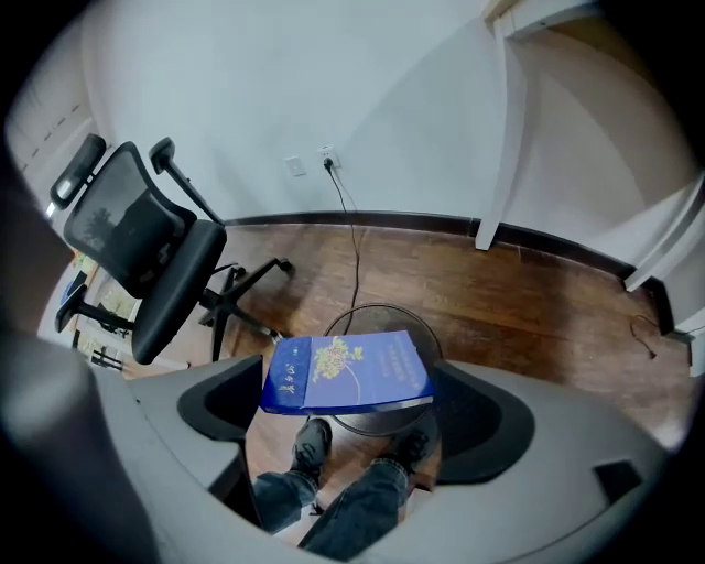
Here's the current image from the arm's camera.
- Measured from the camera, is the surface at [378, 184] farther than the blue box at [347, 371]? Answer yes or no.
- Yes.
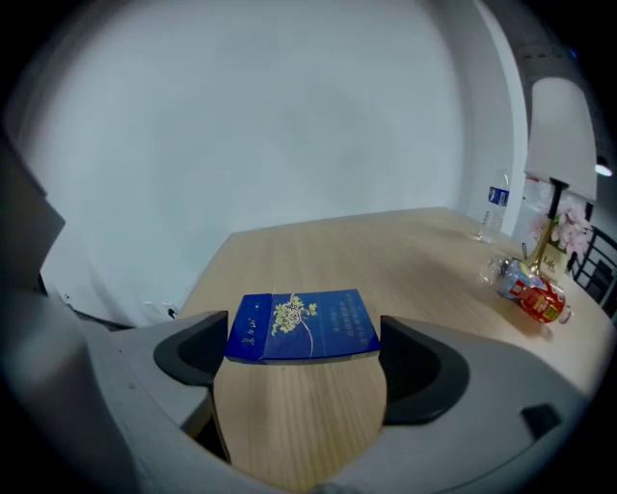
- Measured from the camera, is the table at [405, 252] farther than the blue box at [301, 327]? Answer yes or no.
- Yes.
